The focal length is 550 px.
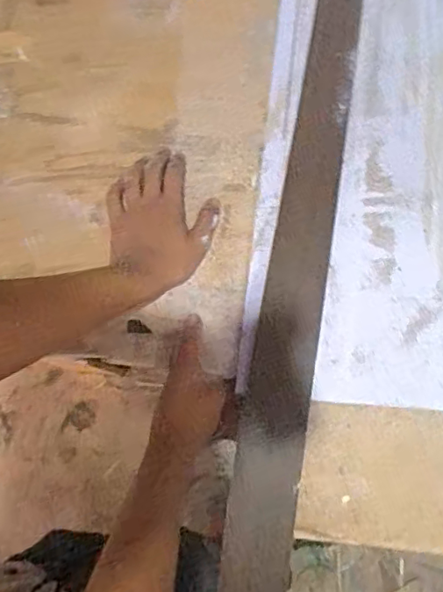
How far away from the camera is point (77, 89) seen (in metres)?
0.686

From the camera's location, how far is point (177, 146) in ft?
2.149

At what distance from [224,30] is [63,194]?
297 millimetres

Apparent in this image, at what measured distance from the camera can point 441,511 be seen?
53.4cm

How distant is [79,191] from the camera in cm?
65.0

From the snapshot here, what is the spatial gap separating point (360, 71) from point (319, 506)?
50.0 cm

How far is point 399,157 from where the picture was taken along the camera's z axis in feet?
2.028

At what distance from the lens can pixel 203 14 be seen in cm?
70.0

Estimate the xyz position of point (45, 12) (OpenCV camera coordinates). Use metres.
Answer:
(-0.237, -0.383, 0.730)

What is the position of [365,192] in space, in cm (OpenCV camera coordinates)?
(16.8, -12.0, 61.2)

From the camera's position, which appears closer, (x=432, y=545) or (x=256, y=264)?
(x=432, y=545)

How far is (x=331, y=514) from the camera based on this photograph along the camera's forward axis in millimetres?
546

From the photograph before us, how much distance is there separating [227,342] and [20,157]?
1.079 ft

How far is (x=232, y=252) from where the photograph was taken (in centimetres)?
61.6

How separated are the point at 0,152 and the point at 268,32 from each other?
14.33 inches

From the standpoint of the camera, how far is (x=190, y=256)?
0.597m

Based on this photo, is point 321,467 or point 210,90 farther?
point 210,90

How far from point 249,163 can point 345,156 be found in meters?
0.115

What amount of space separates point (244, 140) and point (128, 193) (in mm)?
150

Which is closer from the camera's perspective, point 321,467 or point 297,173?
point 321,467

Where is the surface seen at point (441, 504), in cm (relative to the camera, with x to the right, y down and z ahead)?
(21.2, 19.7, 53.5)
